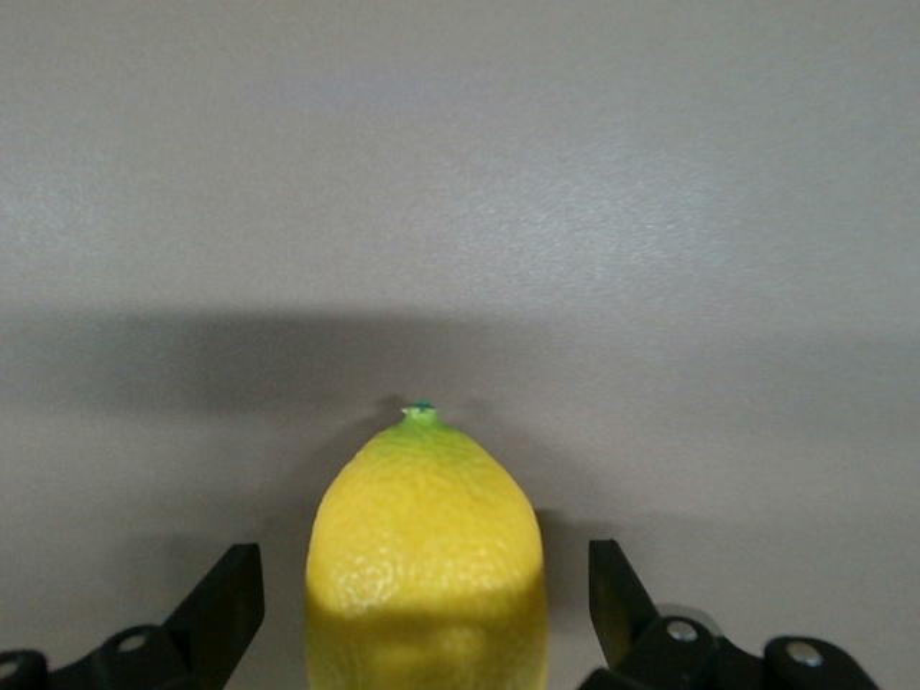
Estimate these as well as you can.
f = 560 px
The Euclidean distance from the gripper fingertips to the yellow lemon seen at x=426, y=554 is 50 mm.
